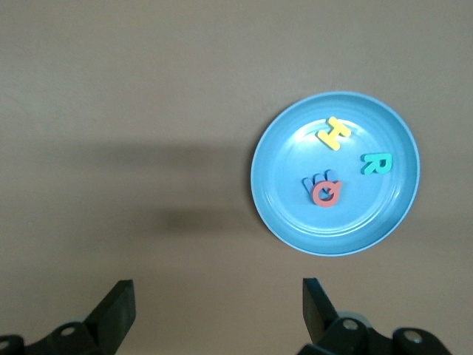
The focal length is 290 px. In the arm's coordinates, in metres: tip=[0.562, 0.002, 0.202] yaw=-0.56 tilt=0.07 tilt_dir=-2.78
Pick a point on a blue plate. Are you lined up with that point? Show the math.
Blue plate: pixel (335, 179)
Spot straight below the gripper: (235, 196)
Gap right in the image ≈ 0.126 m
Gap up in the image ≈ 0.023 m
Image right, in the arm's axes = (cos(yaw), sin(yaw)) = (cos(-0.56), sin(-0.56)) = (0.847, -0.531)
Image up, in the arm's axes = (-sin(yaw), cos(yaw)) = (0.531, 0.847)
Move = gap right * image right + gap up * image up = 0.126 * (0.847, -0.531) + 0.023 * (0.531, 0.847) = (0.119, -0.047) m
New position = tip + move = (0.562, 0.002) + (0.119, -0.047) = (0.681, -0.045) m
Distance to move = sqrt(0.119^2 + (-0.047)^2) = 0.128 m
Lined up (within 0.02 m)? 0.128 >= 0.02, so no
